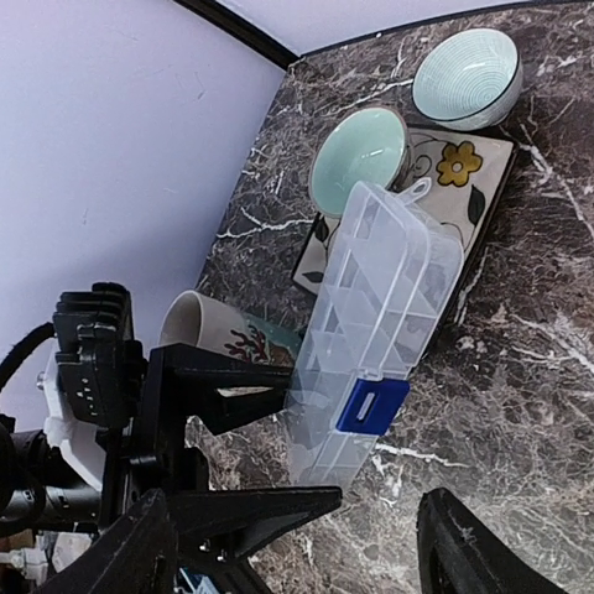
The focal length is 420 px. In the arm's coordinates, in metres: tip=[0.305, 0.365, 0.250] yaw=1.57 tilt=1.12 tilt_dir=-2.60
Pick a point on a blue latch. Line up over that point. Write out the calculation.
Blue latch: pixel (374, 402)
Going straight down, the gripper lands at: (550, 471)
Offset right in the picture ≈ -0.009 m
Offset up in the picture ≈ 0.035 m
Picture right, in the arm's axes = (cos(yaw), sin(yaw)) = (cos(1.57), sin(1.57)) = (0.001, 1.000)
Picture up, in the arm's axes = (-sin(yaw), cos(yaw)) = (-1.000, 0.001)
Move = offset right × picture right + offset up × picture up = -0.009 × (0.001, 1.000) + 0.035 × (-1.000, 0.001) = (-0.035, -0.009) m
Goal = tip + move = (0.305, 0.365) + (-0.035, -0.009) = (0.270, 0.356) m
Length of the move = √((-0.035)² + (-0.009)²) = 0.036 m
Lined up to begin with (within 0.02 m)? 0.036 ≥ 0.02, so no
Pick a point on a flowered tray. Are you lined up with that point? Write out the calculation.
Flowered tray: pixel (468, 166)
Going straight down, the gripper lands at: (550, 471)
Offset right in the picture ≈ -0.012 m
Offset up in the picture ≈ 0.266 m
Picture right, in the arm's axes = (cos(yaw), sin(yaw)) = (cos(1.57), sin(1.57)) = (0.001, 1.000)
Picture up, in the arm's axes = (-sin(yaw), cos(yaw)) = (-1.000, 0.001)
Move = offset right × picture right + offset up × picture up = -0.012 × (0.001, 1.000) + 0.266 × (-1.000, 0.001) = (-0.266, -0.012) m
Goal = tip + move = (0.305, 0.365) + (-0.266, -0.012) = (0.039, 0.353) m
Length of the move = √((-0.266)² + (-0.012)²) = 0.266 m
Lined up (within 0.02 m)? 0.266 ≥ 0.02, so no
